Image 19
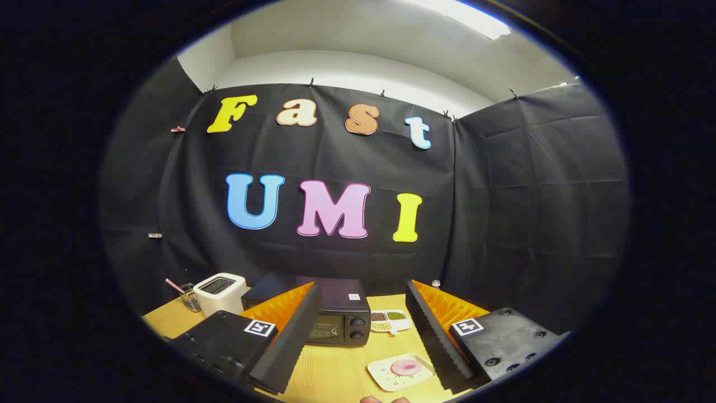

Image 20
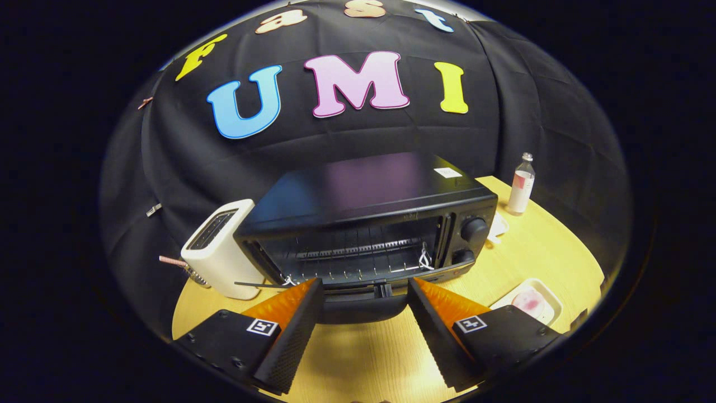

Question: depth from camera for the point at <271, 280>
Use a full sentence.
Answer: From the viewpoint of this photo, the point at <271, 280> is 22.5 cm away.

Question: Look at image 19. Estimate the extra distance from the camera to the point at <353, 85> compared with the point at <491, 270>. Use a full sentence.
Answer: The offset in depth of the point at <353, 85> relative to the point at <491, 270> is 19.3 cm.

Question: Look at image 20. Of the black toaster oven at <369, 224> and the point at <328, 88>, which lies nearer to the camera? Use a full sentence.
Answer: Of the black toaster oven at <369, 224> and the point at <328, 88>, nearest the camera position is the black toaster oven at <369, 224>.

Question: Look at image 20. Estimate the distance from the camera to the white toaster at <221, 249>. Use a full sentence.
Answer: Measured from the camera, the white toaster at <221, 249> is 21.0 cm away.

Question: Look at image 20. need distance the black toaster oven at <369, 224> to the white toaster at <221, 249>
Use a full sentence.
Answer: In the real scene, the black toaster oven at <369, 224> and the white toaster at <221, 249> are separated by 23.1 cm, point to point.

